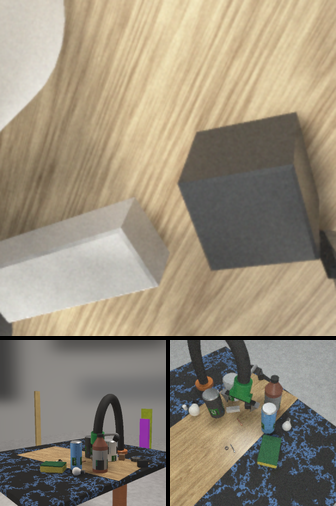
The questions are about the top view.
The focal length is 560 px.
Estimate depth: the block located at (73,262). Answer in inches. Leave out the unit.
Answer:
6.4
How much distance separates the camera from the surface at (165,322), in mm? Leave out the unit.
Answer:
191
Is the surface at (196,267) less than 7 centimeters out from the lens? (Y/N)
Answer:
N.
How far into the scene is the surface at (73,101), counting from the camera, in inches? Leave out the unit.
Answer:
6.0
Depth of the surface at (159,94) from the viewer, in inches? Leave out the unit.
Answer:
5.7
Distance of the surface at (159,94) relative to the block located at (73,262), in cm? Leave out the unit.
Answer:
5.5
